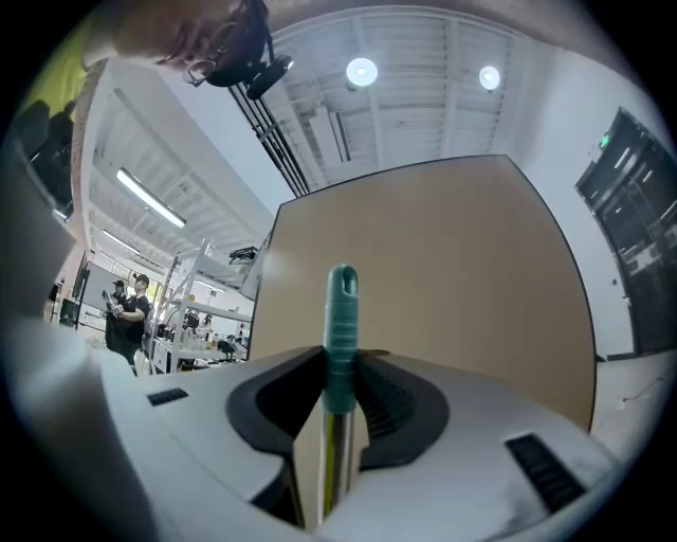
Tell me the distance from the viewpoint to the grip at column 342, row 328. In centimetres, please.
It's 9.8 centimetres away.
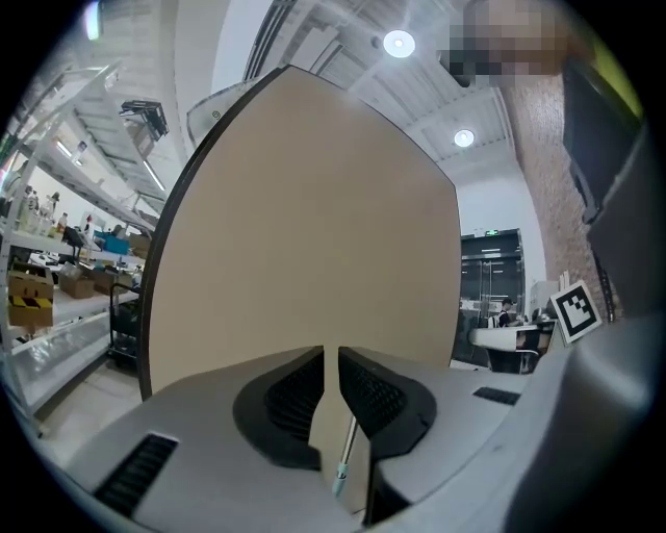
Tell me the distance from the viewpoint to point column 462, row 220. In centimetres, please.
It's 307.3 centimetres away.
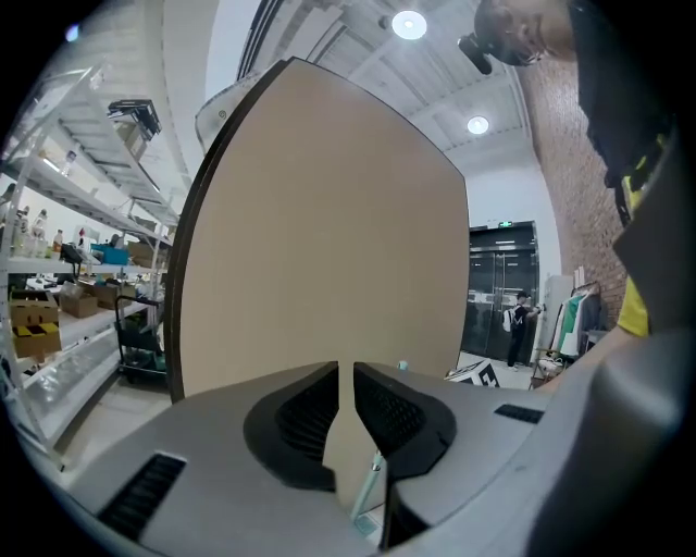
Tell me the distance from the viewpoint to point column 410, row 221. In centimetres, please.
It's 42.0 centimetres away.
